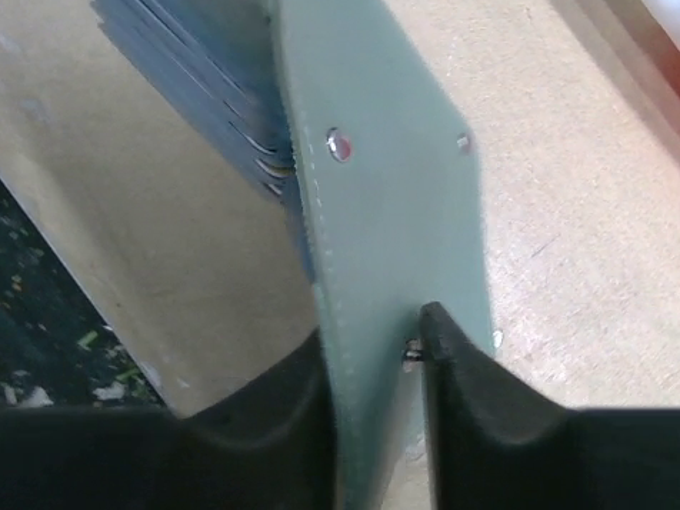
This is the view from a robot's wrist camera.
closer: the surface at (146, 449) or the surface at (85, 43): The surface at (146, 449)
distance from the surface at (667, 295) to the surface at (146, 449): 22.1 cm
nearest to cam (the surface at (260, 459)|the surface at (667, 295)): The surface at (260, 459)
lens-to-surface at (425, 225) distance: 14.0 cm
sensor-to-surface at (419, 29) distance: 20.0 cm
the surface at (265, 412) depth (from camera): 8.0 cm
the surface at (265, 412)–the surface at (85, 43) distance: 14.8 cm
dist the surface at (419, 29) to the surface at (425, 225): 9.6 cm
